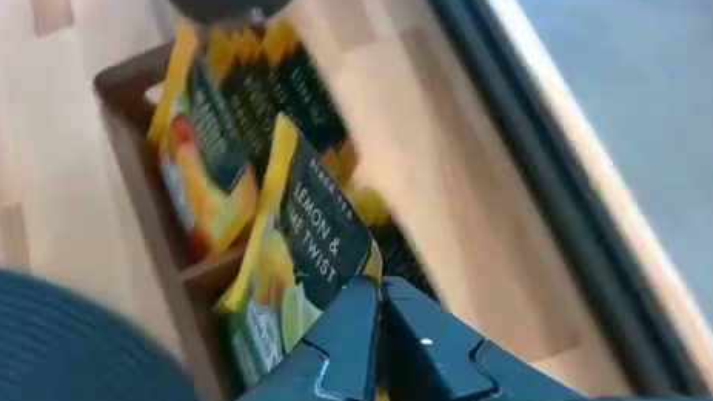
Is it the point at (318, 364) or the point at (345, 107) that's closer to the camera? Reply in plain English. Pretty sure it's the point at (318, 364).
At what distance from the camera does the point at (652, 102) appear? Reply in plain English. The depth is 116.9 cm.
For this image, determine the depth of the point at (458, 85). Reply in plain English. Roughly 25.6 cm from the viewpoint.
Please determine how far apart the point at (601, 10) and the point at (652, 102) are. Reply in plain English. Looks like 27.2 cm.
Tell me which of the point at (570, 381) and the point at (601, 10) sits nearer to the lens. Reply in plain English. It's the point at (570, 381).
